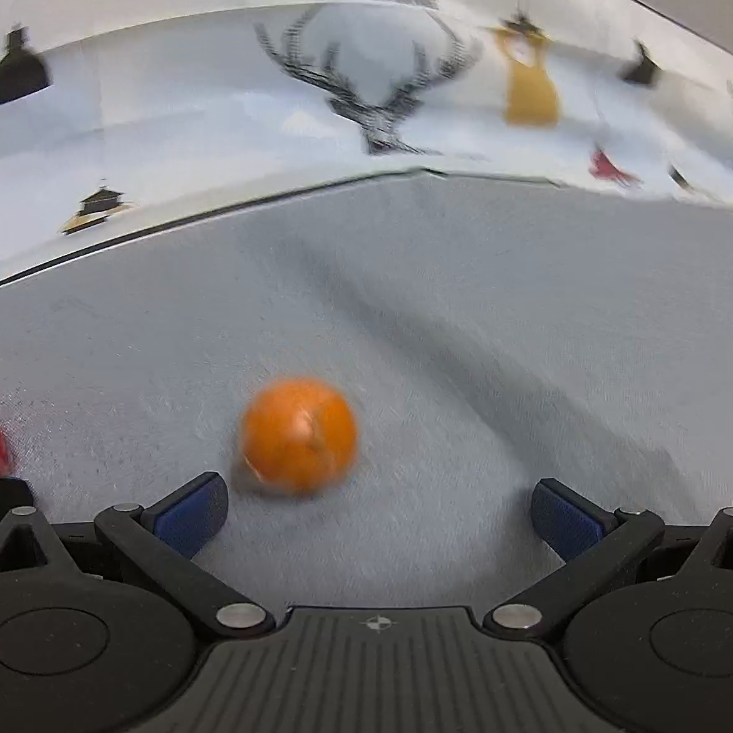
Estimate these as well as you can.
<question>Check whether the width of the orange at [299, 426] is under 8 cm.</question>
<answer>Yes.</answer>
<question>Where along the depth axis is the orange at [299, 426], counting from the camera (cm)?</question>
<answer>12.7</answer>
